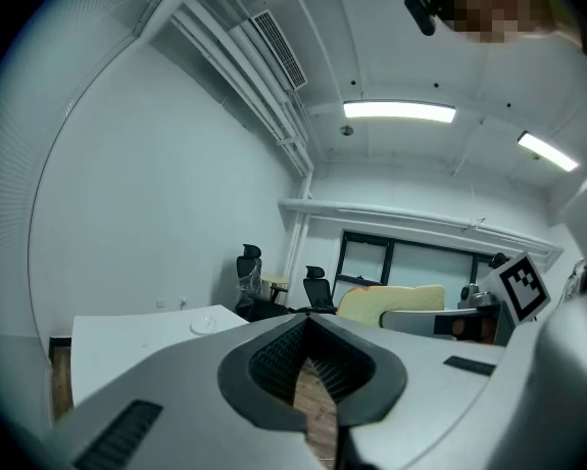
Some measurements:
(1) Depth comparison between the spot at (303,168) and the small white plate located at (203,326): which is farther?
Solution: spot at (303,168)
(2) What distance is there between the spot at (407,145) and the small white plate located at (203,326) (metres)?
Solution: 3.52
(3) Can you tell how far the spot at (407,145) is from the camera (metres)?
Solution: 2.10
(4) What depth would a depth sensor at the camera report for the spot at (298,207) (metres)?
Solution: 2.76
